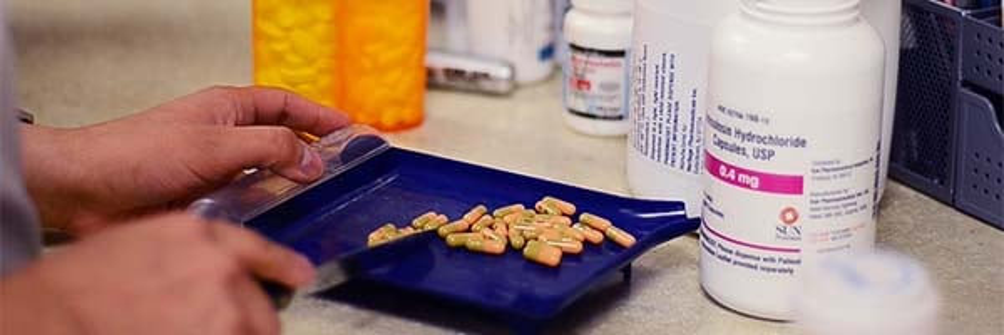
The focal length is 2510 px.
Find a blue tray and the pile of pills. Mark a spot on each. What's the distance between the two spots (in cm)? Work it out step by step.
Blue tray: pixel (445, 265), depth ~ 109.5 cm
Pile of pills: pixel (514, 230), depth ~ 112.3 cm
Gap in the image plane ~ 3.3 cm
Depth gap = 112.3 - 109.5 = 2.8 cm
Total distance = sqrt(gap in the image plane**2 + depth gap**2) = sqrt(3.3**2 + 2.8**2) = 4.3 cm
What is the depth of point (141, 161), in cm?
113.9
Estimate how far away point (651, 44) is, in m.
1.168
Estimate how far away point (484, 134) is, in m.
1.301
